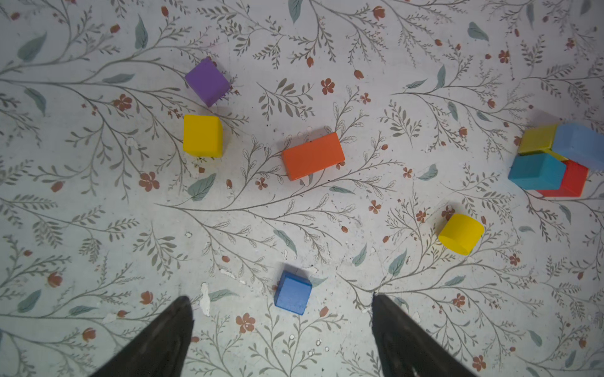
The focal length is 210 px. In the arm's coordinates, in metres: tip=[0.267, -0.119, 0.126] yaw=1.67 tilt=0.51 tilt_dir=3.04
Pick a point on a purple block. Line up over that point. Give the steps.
Purple block: pixel (206, 80)
Spot straight below the gripper: (269, 243)
Gap right in the picture ~ -0.060 m
Gap up in the picture ~ 0.151 m
Picture right, in the arm's axes = (cos(yaw), sin(yaw)) = (cos(1.67), sin(1.67)) = (-0.099, 0.995)
Picture up, in the arm's axes = (-sin(yaw), cos(yaw)) = (-0.995, -0.099)
Move = gap right * picture right + gap up * picture up = -0.060 * (-0.099, 0.995) + 0.151 * (-0.995, -0.099) = (-0.144, -0.075) m
New position = tip + move = (0.267, -0.119) + (-0.144, -0.075) = (0.123, -0.194) m
Length of the move = sqrt((-0.144)**2 + (-0.075)**2) = 0.162 m
Lined up to begin with (within 0.02 m)? 0.162 >= 0.02, so no
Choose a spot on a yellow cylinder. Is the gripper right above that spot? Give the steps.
Yellow cylinder: pixel (462, 232)
Spot straight below the gripper: (269, 243)
Gap right in the picture ~ 0.202 m
Gap up in the picture ~ 0.010 m
Picture right, in the arm's axes = (cos(yaw), sin(yaw)) = (cos(1.67), sin(1.67)) = (-0.099, 0.995)
Picture up, in the arm's axes = (-sin(yaw), cos(yaw)) = (-0.995, -0.099)
Move = gap right * picture right + gap up * picture up = 0.202 * (-0.099, 0.995) + 0.010 * (-0.995, -0.099) = (-0.030, 0.200) m
New position = tip + move = (0.267, -0.119) + (-0.030, 0.200) = (0.237, 0.081) m
Length of the move = sqrt((-0.030)**2 + 0.200**2) = 0.202 m
Lined up (within 0.02 m)? 0.202 >= 0.02, so no
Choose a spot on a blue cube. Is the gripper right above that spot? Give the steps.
Blue cube: pixel (292, 293)
Spot straight below the gripper: (269, 243)
Gap right in the picture ~ 0.022 m
Gap up in the picture ~ -0.043 m
Picture right, in the arm's axes = (cos(yaw), sin(yaw)) = (cos(1.67), sin(1.67)) = (-0.099, 0.995)
Picture up, in the arm's axes = (-sin(yaw), cos(yaw)) = (-0.995, -0.099)
Move = gap right * picture right + gap up * picture up = 0.022 * (-0.099, 0.995) + (-0.043) * (-0.995, -0.099) = (0.041, 0.026) m
New position = tip + move = (0.267, -0.119) + (0.041, 0.026) = (0.308, -0.093) m
Length of the move = sqrt(0.041**2 + 0.026**2) = 0.049 m
Lined up (within 0.02 m)? 0.049 >= 0.02, so no
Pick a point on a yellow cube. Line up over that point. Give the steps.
Yellow cube: pixel (202, 140)
Spot straight below the gripper: (269, 243)
Gap right in the picture ~ -0.060 m
Gap up in the picture ~ 0.092 m
Picture right, in the arm's axes = (cos(yaw), sin(yaw)) = (cos(1.67), sin(1.67)) = (-0.099, 0.995)
Picture up, in the arm's axes = (-sin(yaw), cos(yaw)) = (-0.995, -0.099)
Move = gap right * picture right + gap up * picture up = -0.060 * (-0.099, 0.995) + 0.092 * (-0.995, -0.099) = (-0.086, -0.069) m
New position = tip + move = (0.267, -0.119) + (-0.086, -0.069) = (0.181, -0.188) m
Length of the move = sqrt((-0.086)**2 + (-0.069)**2) = 0.110 m
Lined up to begin with (within 0.02 m)? 0.110 >= 0.02, so no
